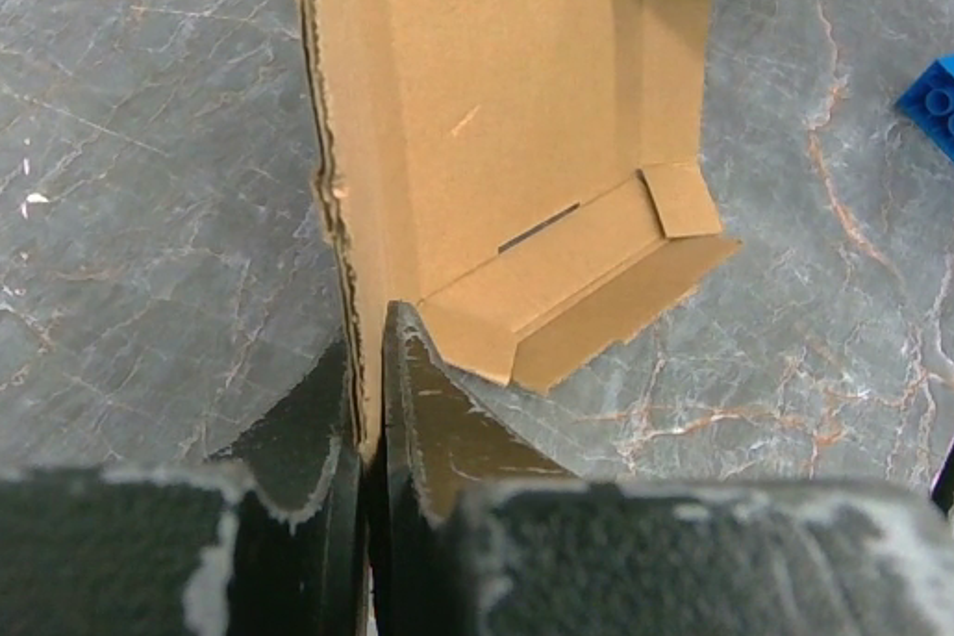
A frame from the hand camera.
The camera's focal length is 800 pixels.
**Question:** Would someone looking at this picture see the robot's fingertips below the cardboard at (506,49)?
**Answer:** yes

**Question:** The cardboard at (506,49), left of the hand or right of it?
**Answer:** right

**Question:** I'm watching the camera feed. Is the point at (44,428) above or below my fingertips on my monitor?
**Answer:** below

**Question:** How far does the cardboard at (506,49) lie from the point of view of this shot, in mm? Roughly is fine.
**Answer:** 269

